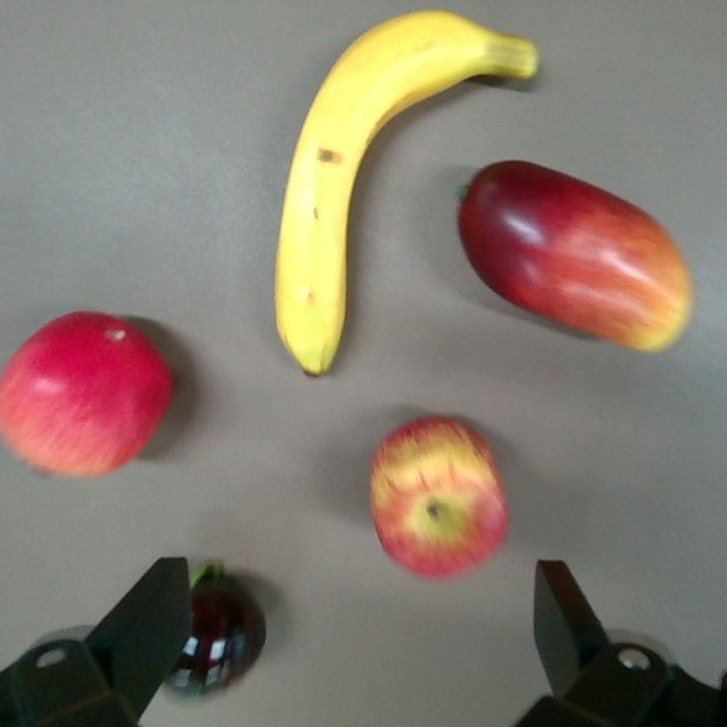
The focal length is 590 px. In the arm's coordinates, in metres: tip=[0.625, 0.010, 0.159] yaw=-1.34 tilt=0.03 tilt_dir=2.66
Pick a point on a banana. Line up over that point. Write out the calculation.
Banana: at (418, 53)
Where the gripper would land: (381, 477)
Offset right in the picture ≈ 0.021 m
Offset up in the picture ≈ 0.192 m
Picture right, in the arm's axes = (cos(yaw), sin(yaw)) = (cos(-1.34), sin(-1.34)) = (0.229, -0.973)
Picture up, in the arm's axes = (-sin(yaw), cos(yaw)) = (0.973, 0.229)
Move = offset right × picture right + offset up × picture up = 0.021 × (0.229, -0.973) + 0.192 × (0.973, 0.229) = (0.192, 0.024) m
Goal = tip + move = (0.625, 0.010) + (0.192, 0.024) = (0.817, 0.034) m
Distance to move = √(0.192² + 0.024²) = 0.193 m
Lined up before moving (within 0.02 m)? 0.193 ≥ 0.02, so no
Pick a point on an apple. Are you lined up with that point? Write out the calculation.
Apple: at (439, 508)
Where the gripper would land: (381, 477)
Offset right in the picture ≈ 0.027 m
Offset up in the picture ≈ -0.013 m
Picture right, in the arm's axes = (cos(yaw), sin(yaw)) = (cos(-1.34), sin(-1.34)) = (0.229, -0.973)
Picture up, in the arm's axes = (-sin(yaw), cos(yaw)) = (0.973, 0.229)
Move = offset right × picture right + offset up × picture up = 0.027 × (0.229, -0.973) + (-0.013) × (0.973, 0.229) = (-0.006, -0.029) m
Goal = tip + move = (0.625, 0.010) + (-0.006, -0.029) = (0.619, -0.019) m
Distance to move = √((-0.006)² + (-0.029)²) = 0.030 m
Lined up (within 0.02 m)? 0.030 ≥ 0.02, so no
